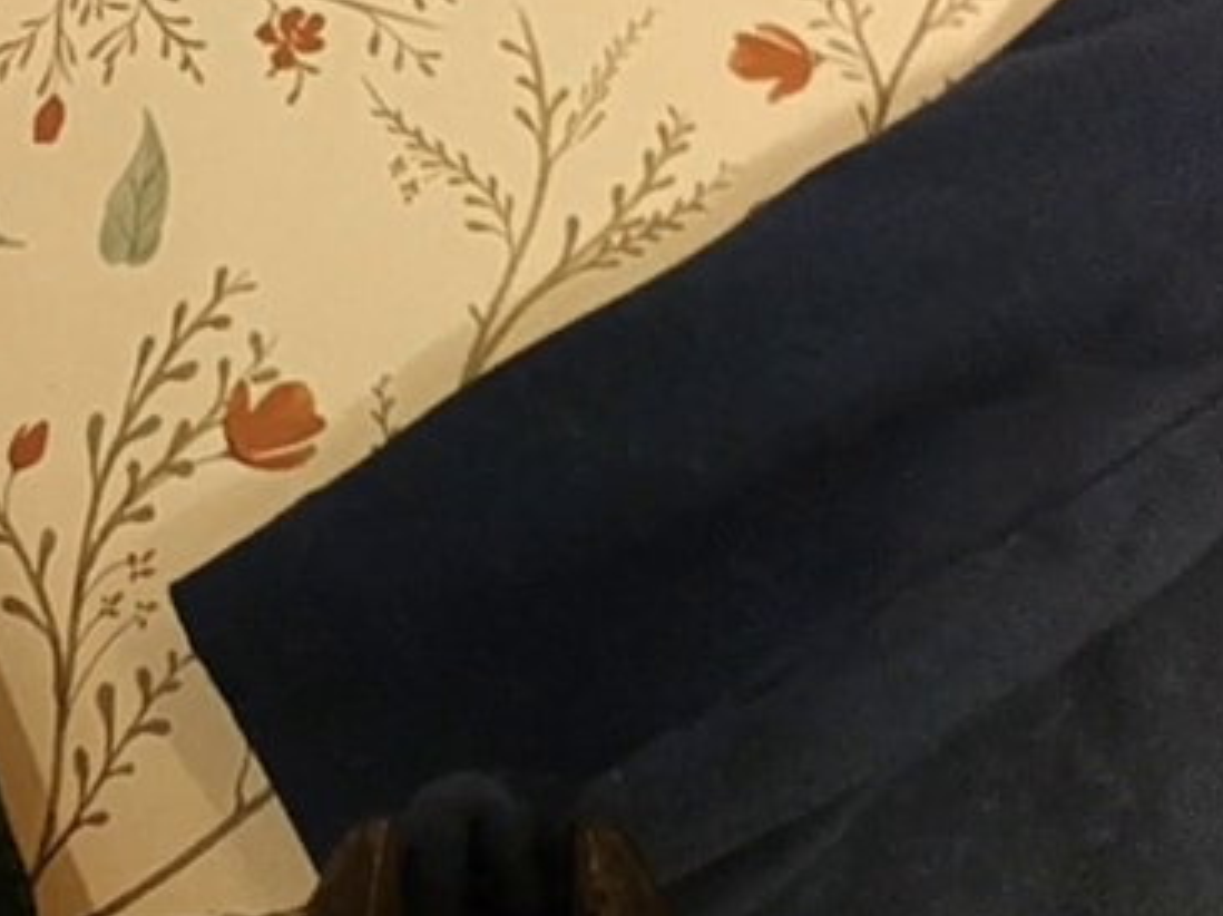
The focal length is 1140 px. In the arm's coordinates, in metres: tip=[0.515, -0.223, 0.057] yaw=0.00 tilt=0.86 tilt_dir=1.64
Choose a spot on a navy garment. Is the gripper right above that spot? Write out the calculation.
Navy garment: at (1054, 516)
Where the gripper would land: (522, 831)
Offset right in the picture ≈ 0.076 m
Offset up in the picture ≈ 0.039 m
Picture right, in the arm's axes = (cos(yaw), sin(yaw)) = (cos(0.00), sin(0.00)) = (1.000, 0.000)
Picture up, in the arm's axes = (-sin(yaw), cos(yaw)) = (0.000, 1.000)
Move = offset right · picture right + offset up · picture up = 0.076 · (1.000, 0.000) + 0.039 · (0.000, 1.000) = (0.076, 0.039) m
New position = tip + move = (0.515, -0.223) + (0.076, 0.039) = (0.591, -0.184) m
Distance to move = √(0.076² + 0.039²) = 0.085 m
Lined up (within 0.02 m)? 0.085 ≥ 0.02, so no
